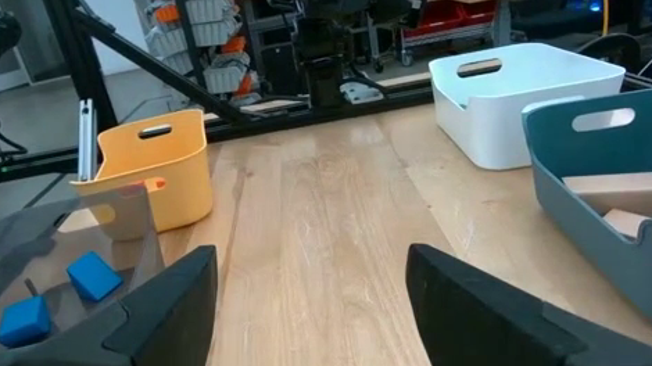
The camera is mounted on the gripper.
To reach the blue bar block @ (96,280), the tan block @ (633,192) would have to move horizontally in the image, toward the left.
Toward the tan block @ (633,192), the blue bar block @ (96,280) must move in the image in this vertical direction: up.
